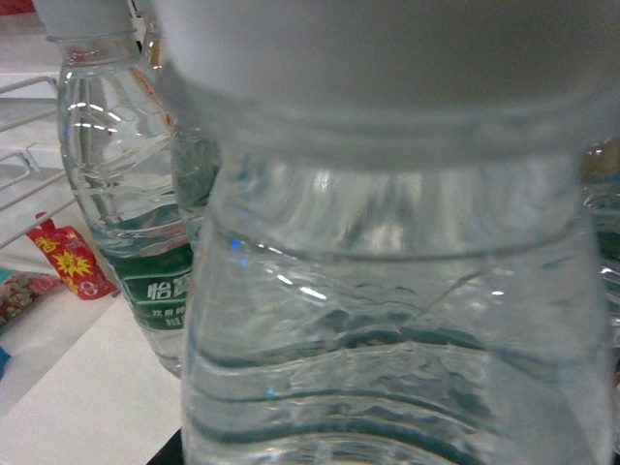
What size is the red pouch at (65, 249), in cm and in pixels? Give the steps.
True span ≈ 15.7 cm
Edges: (43, 222), (102, 296)
Span in the image = √((102 - 43)² + (296 - 222)²) = 95 px
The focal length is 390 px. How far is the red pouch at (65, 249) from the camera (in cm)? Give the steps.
Distance from the camera = focal length × true span / span in the image = 390 × 15.7 / 95 = 64.5 cm
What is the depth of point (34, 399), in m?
0.27
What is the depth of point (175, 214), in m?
0.17
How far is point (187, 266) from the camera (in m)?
0.19
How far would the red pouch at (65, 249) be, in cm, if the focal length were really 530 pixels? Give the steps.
Distance from the camera = focal length × true span / span in the image = 530 × 15.7 / 95 = 87.6 cm
